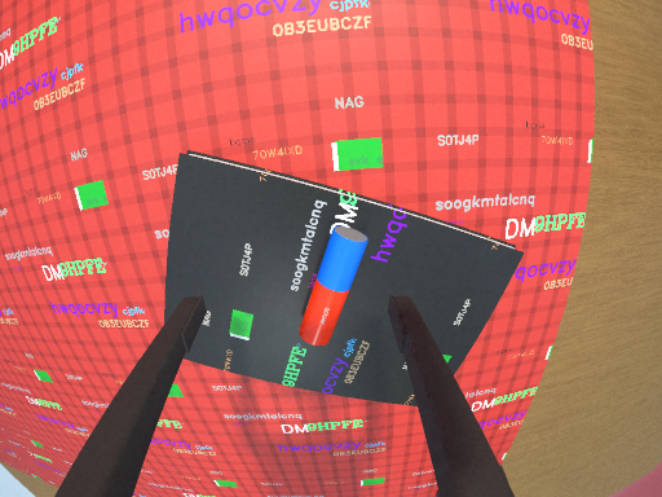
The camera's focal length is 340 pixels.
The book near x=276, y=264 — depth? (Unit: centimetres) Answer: 18.1 cm.
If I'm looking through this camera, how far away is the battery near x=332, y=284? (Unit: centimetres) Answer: 16.5 cm.
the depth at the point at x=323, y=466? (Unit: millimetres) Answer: 285 mm.
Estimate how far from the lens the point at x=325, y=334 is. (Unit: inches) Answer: 7.0 in.
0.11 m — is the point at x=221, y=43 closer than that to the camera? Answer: No.
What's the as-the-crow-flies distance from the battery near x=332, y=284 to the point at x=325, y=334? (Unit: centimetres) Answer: 3.2 cm.
